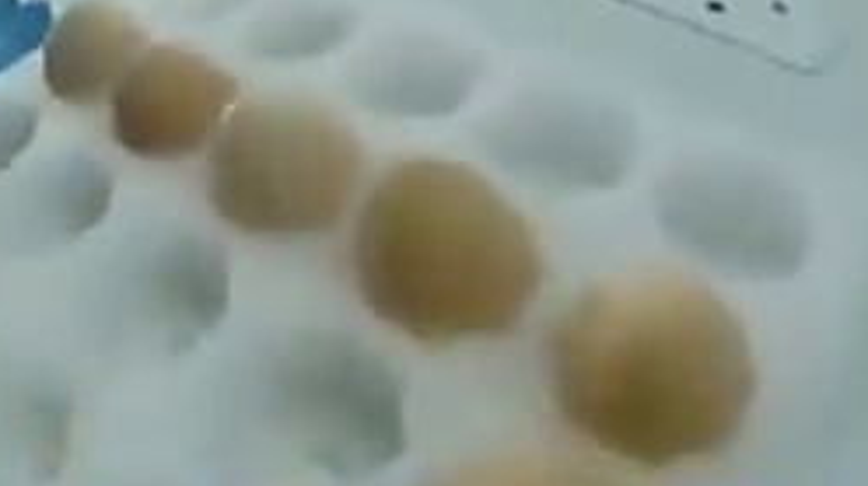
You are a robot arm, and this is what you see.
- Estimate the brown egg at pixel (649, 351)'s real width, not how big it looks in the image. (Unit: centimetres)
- 3.8 cm
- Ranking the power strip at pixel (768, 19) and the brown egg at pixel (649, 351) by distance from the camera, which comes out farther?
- the power strip
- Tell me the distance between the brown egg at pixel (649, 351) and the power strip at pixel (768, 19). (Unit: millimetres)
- 234 mm
